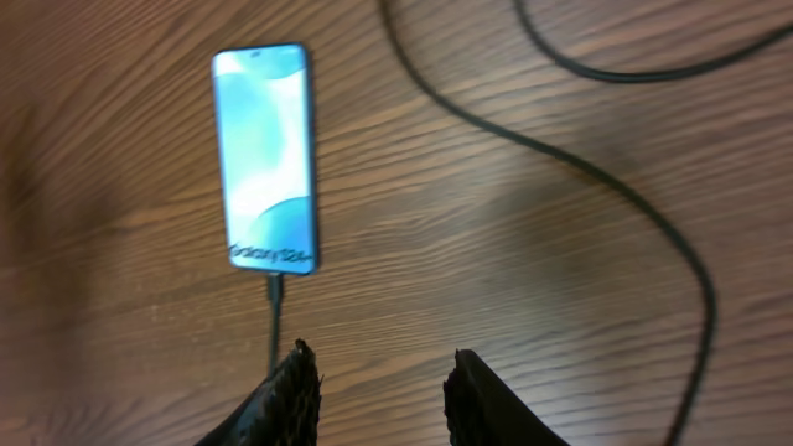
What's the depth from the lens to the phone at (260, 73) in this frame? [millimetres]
269
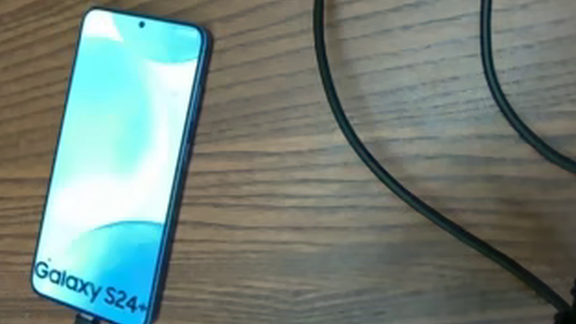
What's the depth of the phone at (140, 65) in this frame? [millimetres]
305
